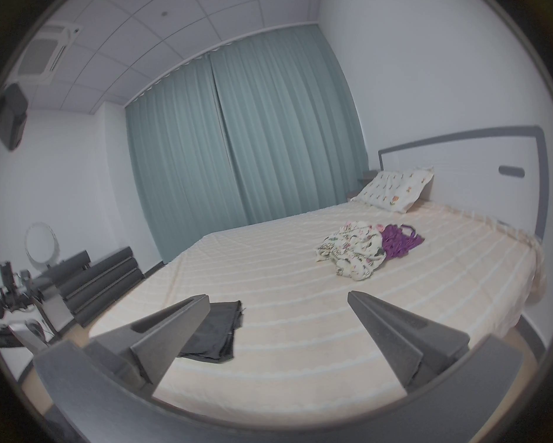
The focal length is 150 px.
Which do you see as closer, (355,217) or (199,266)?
(199,266)

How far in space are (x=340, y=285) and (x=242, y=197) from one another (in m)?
1.588

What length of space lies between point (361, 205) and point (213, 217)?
5.707ft

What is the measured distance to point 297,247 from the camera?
2.692 ft

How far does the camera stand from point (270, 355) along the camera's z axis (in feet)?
0.936

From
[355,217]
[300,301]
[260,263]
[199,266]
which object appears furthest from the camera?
[355,217]

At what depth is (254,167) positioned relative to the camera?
173.3cm

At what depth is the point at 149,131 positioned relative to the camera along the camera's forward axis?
1.647m

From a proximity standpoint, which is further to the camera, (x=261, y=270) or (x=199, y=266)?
(x=199, y=266)

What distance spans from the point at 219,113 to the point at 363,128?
5.765 feet

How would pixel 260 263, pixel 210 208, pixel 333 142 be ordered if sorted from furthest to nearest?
1. pixel 210 208
2. pixel 333 142
3. pixel 260 263

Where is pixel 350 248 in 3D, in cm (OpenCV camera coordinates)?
(28.7, 10.4, 55.5)

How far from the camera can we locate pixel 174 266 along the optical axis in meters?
0.927

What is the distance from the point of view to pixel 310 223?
116.7 cm

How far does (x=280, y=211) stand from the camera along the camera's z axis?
6.056 ft

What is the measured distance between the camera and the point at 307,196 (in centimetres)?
178.2

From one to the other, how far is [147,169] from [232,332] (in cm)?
257.2

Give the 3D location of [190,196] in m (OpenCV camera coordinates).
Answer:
(-1.168, -0.336, 1.885)

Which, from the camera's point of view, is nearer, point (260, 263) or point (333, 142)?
point (260, 263)

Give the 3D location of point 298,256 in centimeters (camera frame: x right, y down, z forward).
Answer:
(10.4, 17.0, 72.0)

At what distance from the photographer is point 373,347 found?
0.768ft

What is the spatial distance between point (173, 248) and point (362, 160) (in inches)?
117.44

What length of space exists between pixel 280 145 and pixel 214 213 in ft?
3.893
